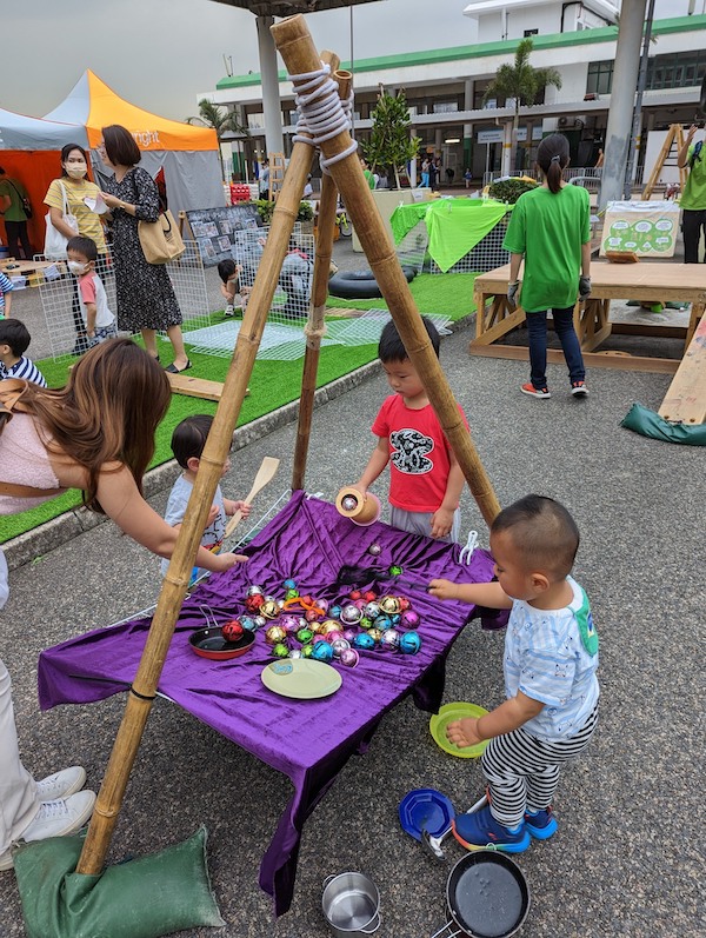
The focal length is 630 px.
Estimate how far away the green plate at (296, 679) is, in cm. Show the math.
Opposite edges: (260, 679), (342, 679)
Actual size ≈ 26.6 cm
Apparent size = 342 - 260 = 82 px
Depth = focal length × actual size / apparent size = 630 × 26.6 / 82 = 204.4 cm
